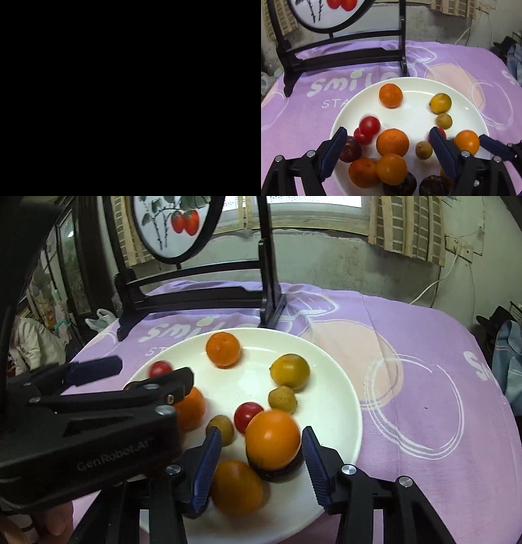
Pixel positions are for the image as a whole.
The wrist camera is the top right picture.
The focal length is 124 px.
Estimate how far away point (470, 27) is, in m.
0.73
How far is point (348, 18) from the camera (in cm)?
20.7
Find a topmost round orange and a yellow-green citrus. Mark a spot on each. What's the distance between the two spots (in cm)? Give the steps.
Topmost round orange: at (391, 95), depth ≈ 21.6 cm
Yellow-green citrus: at (440, 103), depth ≈ 20.0 cm
Offset in the image plane ≈ 8.6 cm
Depth offset = 21.6 - 20.0 = 1.6 cm
Straight-line distance = sqrt(offset in the image plane^2 + depth offset^2) = sqrt(8.6^2 + 1.6^2) = 8.7 cm
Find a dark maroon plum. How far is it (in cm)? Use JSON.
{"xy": [350, 149], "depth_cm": 14.3}
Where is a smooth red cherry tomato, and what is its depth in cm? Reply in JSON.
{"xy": [369, 125], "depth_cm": 17.3}
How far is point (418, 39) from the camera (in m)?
0.88
